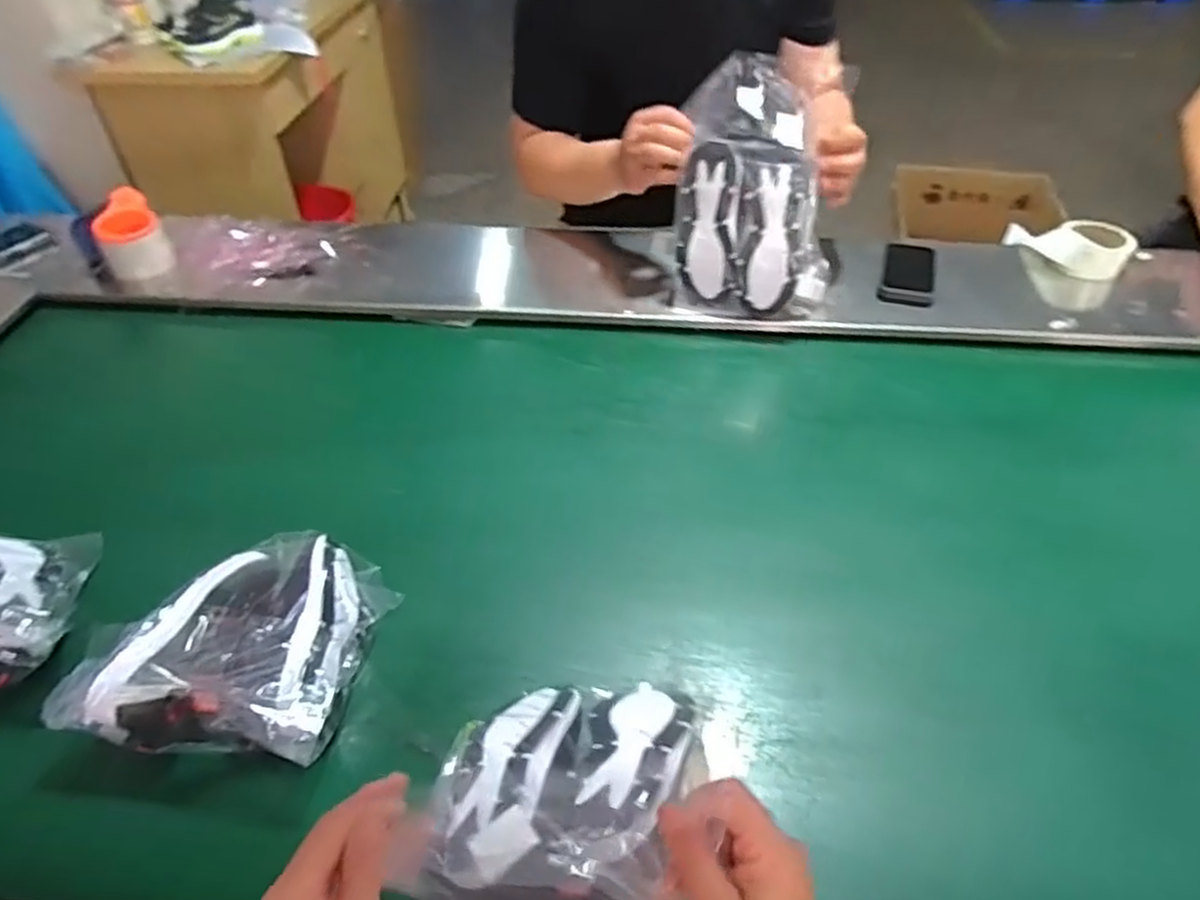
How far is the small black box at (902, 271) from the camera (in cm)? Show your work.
Edges: (906, 243), (906, 305)
Actual span ≈ 8.6 cm
Apparent span = 305 − 243 = 62 px
Focal length ≈ 740 px
Depth = focal length × actual span ÷ apparent span = 740 × 8.6 ÷ 62 = 102.6 cm
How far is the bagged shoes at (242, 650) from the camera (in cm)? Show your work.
Edges: (41, 718), (398, 596)
Actual span ≈ 31.7 cm
Apparent span = √((398 − 41)² + (718 − 596)²) = 377 px
Depth = focal length × actual span ÷ apparent span = 740 × 31.7 ÷ 377 = 62.2 cm
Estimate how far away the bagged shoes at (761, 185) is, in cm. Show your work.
Edges: (729, 57), (767, 319)
Actual span ≈ 33.5 cm
Apparent span = √((767 − 729)² + (319 − 57)²) = 265 px
Depth = focal length × actual span ÷ apparent span = 740 × 33.5 ÷ 265 = 93.5 cm
